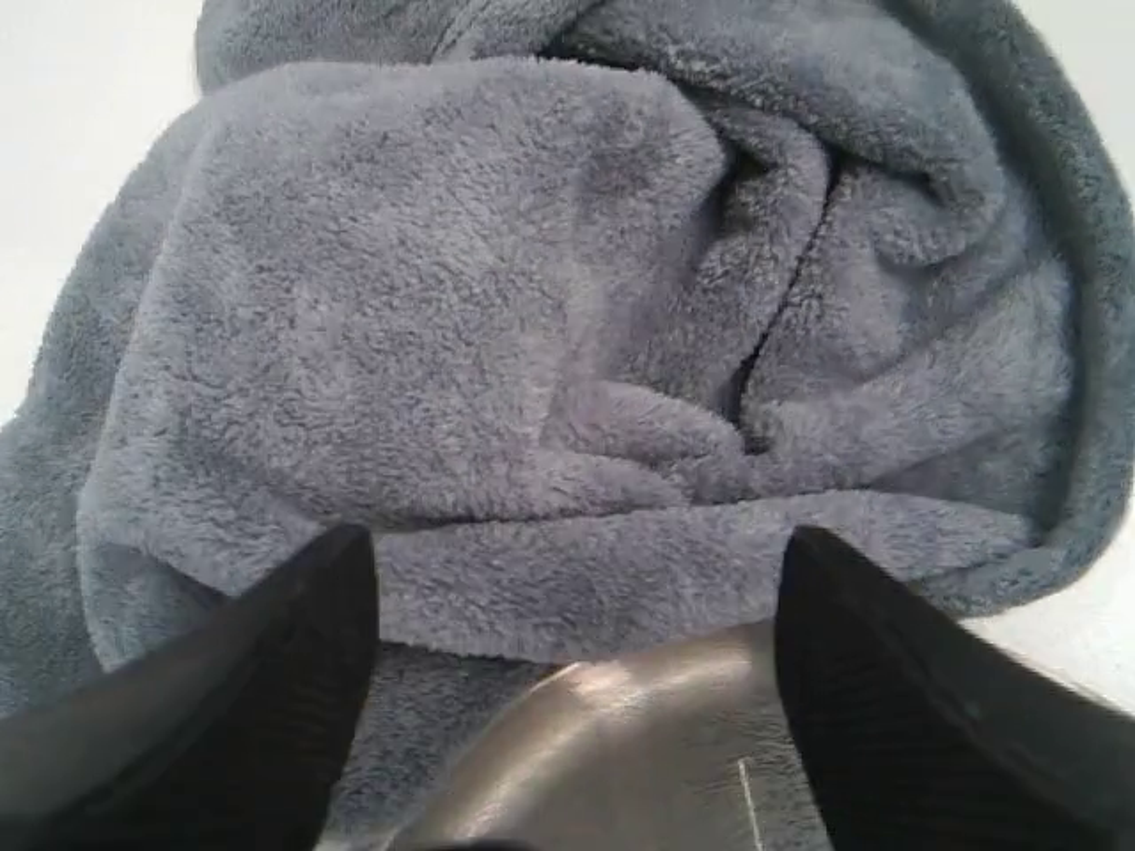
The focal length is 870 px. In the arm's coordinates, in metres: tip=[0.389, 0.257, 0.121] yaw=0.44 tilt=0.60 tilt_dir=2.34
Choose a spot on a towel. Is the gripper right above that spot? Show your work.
Towel: at (531, 300)
Where the gripper would land: (638, 611)
Error right in the image ≈ -0.023 m
Error up in the image ≈ 0.068 m
Image right, in the arm's axes = (cos(yaw), sin(yaw)) = (cos(0.44), sin(0.44)) = (0.905, 0.426)
Image up, in the arm's axes = (-sin(yaw), cos(yaw)) = (-0.426, 0.905)
Move = error right × image right + error up × image up = -0.023 × (0.905, 0.426) + 0.068 × (-0.426, 0.905) = (-0.050, 0.052) m
New position = tip + move = (0.389, 0.257) + (-0.050, 0.052) = (0.339, 0.309) m
Distance to move = √((-0.050)² + 0.052²) = 0.072 m
Lined up (within 0.02 m)? 0.072 ≥ 0.02, so no
